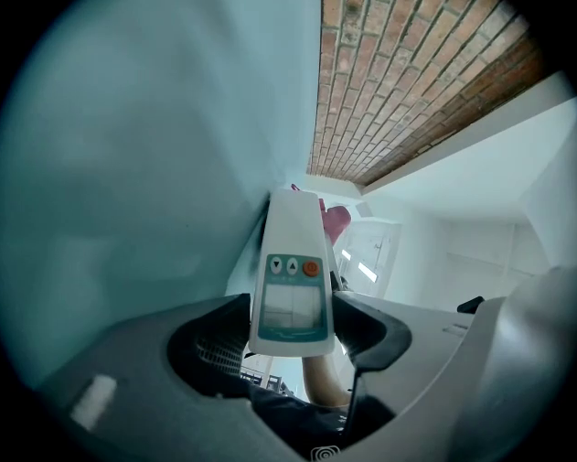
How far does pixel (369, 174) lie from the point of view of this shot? 1133 millimetres
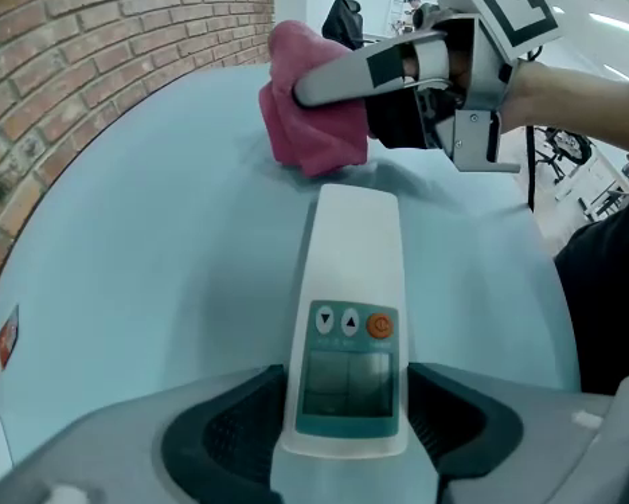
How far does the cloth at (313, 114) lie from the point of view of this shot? 138 millimetres
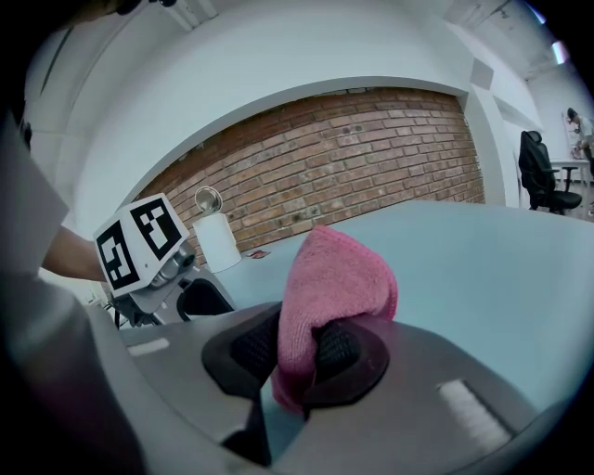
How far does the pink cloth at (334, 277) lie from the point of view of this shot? 87 millimetres
